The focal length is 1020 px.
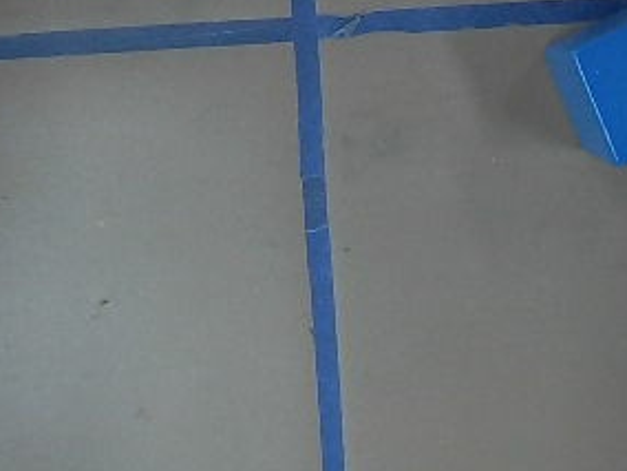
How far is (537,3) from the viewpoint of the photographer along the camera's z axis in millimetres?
420

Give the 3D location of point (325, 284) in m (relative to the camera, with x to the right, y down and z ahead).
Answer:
(0.005, 0.021, 0.444)

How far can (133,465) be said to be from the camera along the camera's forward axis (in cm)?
46.1

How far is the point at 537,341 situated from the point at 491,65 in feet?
0.406

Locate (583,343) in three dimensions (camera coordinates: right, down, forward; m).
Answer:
(0.121, 0.048, 0.449)

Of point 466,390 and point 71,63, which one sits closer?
point 71,63

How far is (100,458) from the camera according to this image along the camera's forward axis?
46.1 cm

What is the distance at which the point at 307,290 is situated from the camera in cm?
44.5

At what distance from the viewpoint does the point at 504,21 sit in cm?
42.1

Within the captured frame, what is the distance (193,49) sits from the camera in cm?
42.5

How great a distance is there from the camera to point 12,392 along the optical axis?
455 millimetres

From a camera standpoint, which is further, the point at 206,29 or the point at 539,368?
the point at 539,368

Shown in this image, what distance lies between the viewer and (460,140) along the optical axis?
43.1cm

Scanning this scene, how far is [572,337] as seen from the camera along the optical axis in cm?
44.9

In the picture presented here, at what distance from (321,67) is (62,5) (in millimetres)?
107

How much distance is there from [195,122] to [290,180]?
4.6cm

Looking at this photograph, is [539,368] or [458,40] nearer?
[458,40]

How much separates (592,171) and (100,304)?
0.721ft

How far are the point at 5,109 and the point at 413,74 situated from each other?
169 millimetres

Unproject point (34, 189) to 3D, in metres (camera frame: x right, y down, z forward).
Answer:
(-0.117, -0.019, 0.437)

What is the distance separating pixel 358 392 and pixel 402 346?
0.095ft
